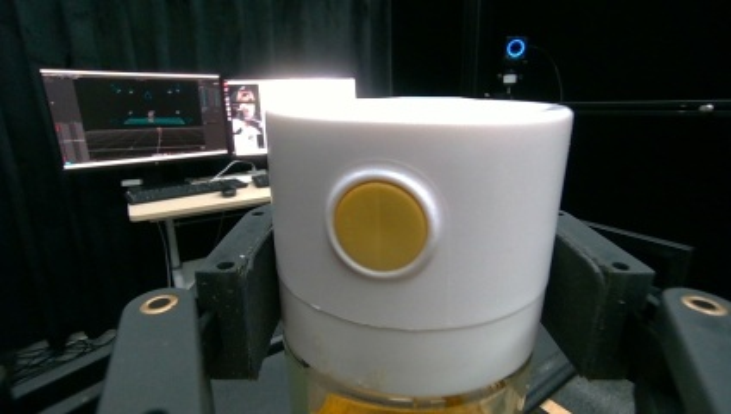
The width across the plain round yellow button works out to 1.6cm.
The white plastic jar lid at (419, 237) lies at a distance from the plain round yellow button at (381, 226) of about 0.6cm.
